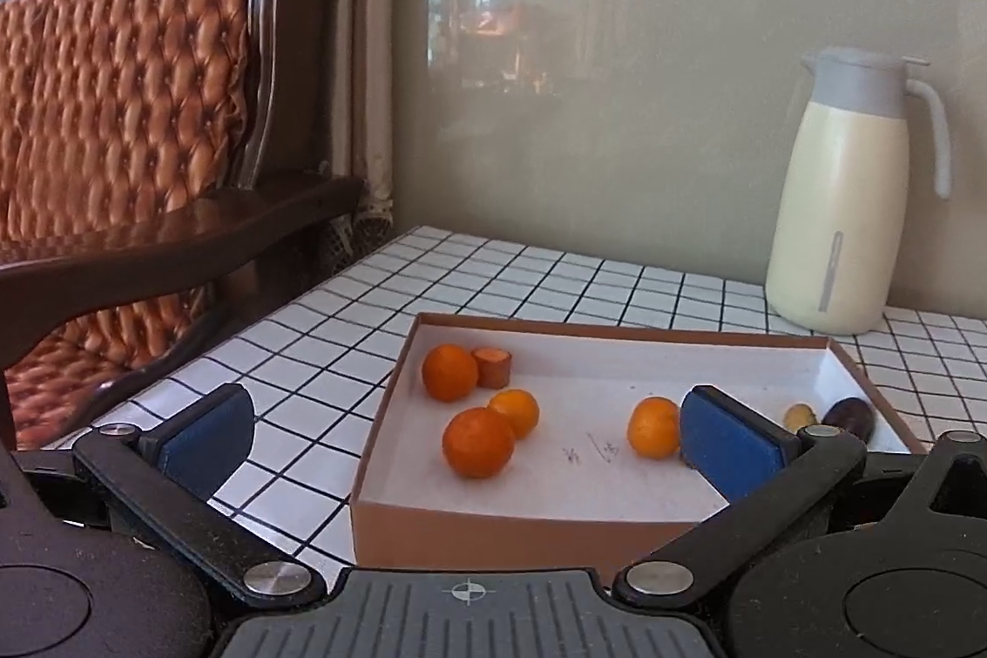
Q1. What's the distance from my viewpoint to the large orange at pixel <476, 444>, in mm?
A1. Maybe 366mm.

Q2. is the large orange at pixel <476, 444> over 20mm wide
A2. yes

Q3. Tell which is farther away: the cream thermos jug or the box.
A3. The farther one is the cream thermos jug.

